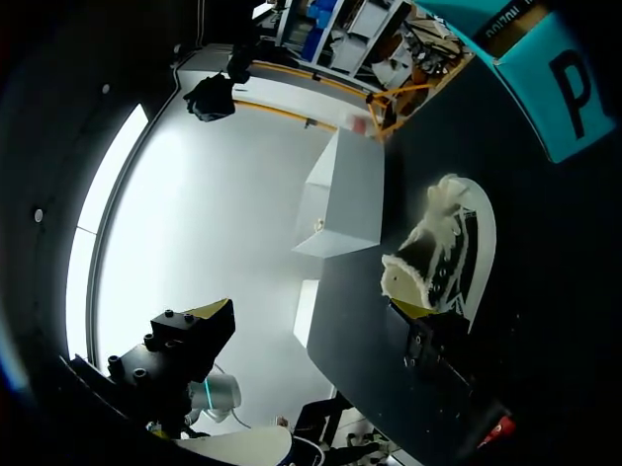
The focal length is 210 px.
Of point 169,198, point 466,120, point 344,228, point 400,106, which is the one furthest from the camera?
point 400,106

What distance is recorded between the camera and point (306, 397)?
1440 millimetres

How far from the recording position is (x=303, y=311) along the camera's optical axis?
1.419m

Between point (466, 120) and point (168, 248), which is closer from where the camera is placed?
point (466, 120)

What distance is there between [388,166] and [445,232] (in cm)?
34.7

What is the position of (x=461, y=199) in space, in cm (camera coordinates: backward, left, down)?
(-19.8, -17.7, -3.8)

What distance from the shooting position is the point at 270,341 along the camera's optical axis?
1481mm

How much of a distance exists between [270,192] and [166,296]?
124.2 centimetres

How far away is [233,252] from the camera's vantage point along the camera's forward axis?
154.0 cm

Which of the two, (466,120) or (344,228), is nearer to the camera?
(466,120)

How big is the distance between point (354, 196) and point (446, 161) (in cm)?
22.3

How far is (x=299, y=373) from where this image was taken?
147.8 cm

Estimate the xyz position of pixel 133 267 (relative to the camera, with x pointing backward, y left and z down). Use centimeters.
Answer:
(-128.5, 150.6, 29.6)

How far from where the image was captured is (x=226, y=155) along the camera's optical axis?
1651 millimetres

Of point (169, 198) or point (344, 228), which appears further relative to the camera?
point (169, 198)

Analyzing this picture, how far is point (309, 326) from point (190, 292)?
0.956 metres

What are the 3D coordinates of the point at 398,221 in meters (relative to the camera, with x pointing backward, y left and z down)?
(-0.411, -0.182, -0.024)

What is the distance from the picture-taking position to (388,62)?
151.6 cm

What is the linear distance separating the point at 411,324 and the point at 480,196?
0.687 ft

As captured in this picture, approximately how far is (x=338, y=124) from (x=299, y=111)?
1.557ft

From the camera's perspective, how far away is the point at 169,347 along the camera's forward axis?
0.056 m

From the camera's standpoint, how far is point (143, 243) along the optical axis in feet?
4.428

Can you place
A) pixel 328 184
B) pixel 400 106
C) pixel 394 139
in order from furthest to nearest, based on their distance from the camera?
pixel 400 106
pixel 328 184
pixel 394 139
